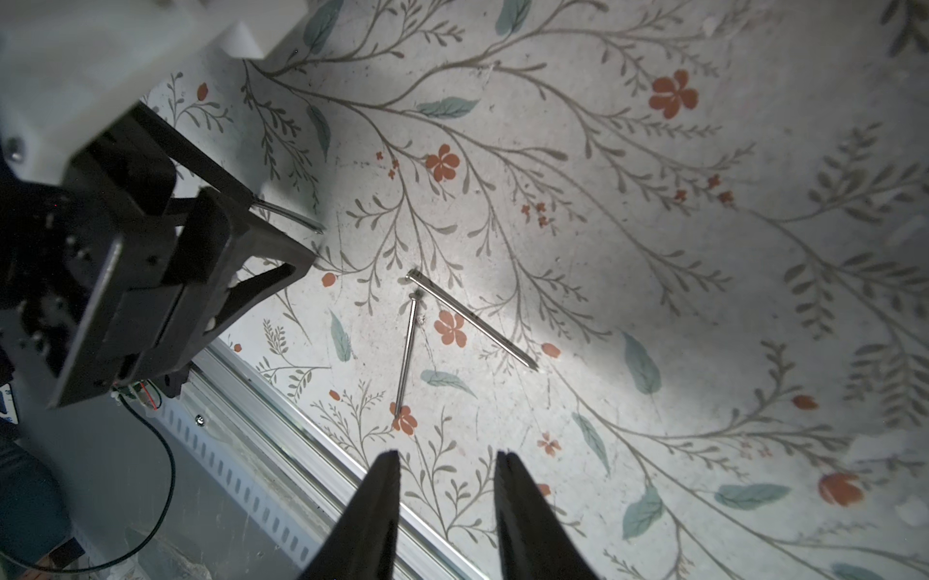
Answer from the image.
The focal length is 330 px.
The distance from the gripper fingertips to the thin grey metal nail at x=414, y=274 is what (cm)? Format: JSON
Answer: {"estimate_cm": 8.9}
